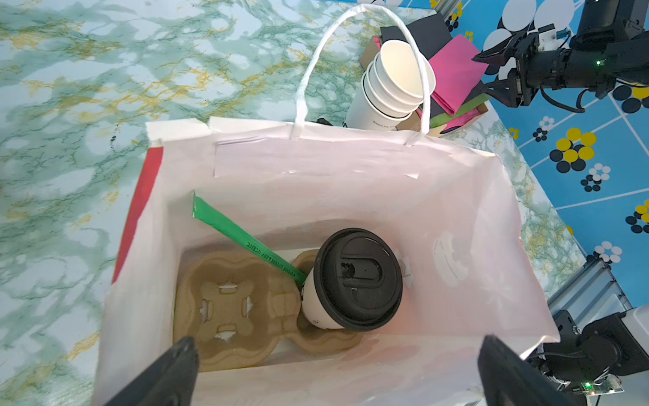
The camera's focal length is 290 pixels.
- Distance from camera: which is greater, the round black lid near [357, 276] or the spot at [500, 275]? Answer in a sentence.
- The round black lid near [357, 276] is farther.
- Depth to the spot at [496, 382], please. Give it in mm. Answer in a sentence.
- That's 86 mm.
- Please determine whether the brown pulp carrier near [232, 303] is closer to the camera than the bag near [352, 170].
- No
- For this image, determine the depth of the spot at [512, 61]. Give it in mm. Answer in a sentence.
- It's about 473 mm away.
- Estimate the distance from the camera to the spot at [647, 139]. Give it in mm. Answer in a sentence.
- The spot at [647, 139] sits about 526 mm away.
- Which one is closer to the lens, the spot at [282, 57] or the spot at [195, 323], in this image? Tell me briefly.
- The spot at [195, 323], by the look of it.
